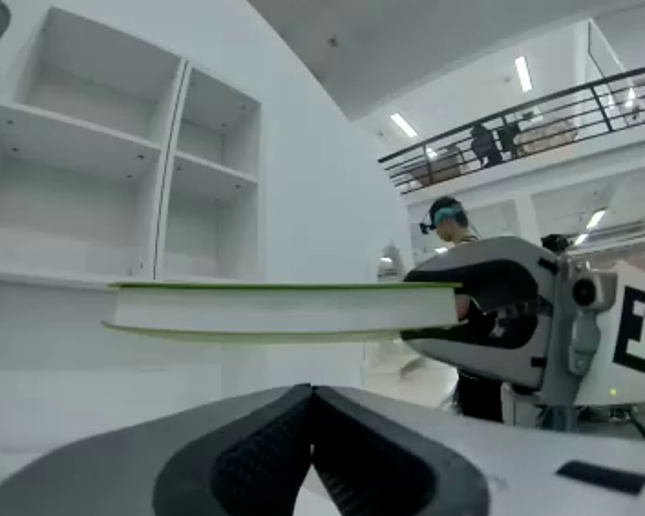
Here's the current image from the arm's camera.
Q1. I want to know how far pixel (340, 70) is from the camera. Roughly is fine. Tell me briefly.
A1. About 4.1 m from the camera.

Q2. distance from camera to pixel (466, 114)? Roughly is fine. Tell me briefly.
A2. Roughly 4.1 m from the viewpoint.

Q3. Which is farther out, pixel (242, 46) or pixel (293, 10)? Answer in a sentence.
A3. Pixel (293, 10) is deeper.

